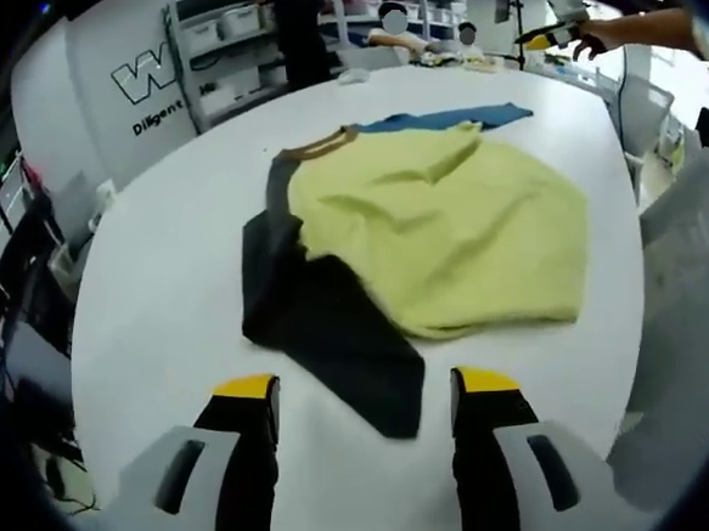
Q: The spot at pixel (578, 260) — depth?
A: about 16.4 cm
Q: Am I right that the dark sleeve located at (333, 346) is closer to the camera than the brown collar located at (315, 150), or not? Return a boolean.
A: true
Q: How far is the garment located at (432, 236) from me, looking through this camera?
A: about 20.3 cm
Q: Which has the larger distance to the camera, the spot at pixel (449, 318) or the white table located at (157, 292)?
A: the white table located at (157, 292)
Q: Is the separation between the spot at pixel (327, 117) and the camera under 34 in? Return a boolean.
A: true
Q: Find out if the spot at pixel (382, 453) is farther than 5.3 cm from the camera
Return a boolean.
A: true
